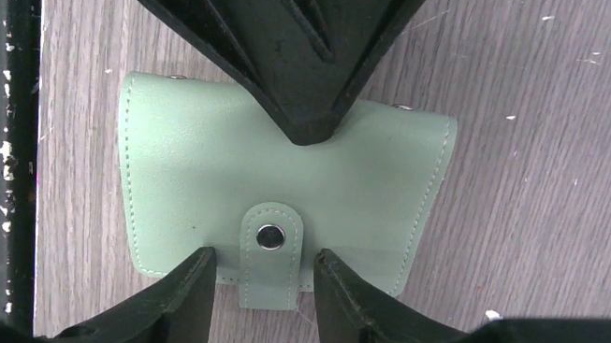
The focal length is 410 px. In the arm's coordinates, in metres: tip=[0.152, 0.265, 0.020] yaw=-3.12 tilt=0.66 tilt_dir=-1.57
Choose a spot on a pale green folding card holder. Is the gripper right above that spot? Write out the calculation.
Pale green folding card holder: at (218, 178)
Going straight down, the gripper lands at: (262, 256)
Error right in the image ≈ -0.014 m
Error up in the image ≈ 0.030 m
Image right, in the arm's axes = (cos(yaw), sin(yaw)) = (cos(-3.12), sin(-3.12)) = (-1.000, -0.022)
Image up, in the arm's axes = (-sin(yaw), cos(yaw)) = (0.022, -1.000)
Move = error right × image right + error up × image up = -0.014 × (-1.000, -0.022) + 0.030 × (0.022, -1.000) = (0.015, -0.030) m
Target = tip + move = (0.152, 0.265) + (0.015, -0.030) = (0.167, 0.235) m
Length of the move = √(0.015² + (-0.030)²) = 0.034 m
Lined up (within 0.02 m)? 0.034 ≥ 0.02, so no
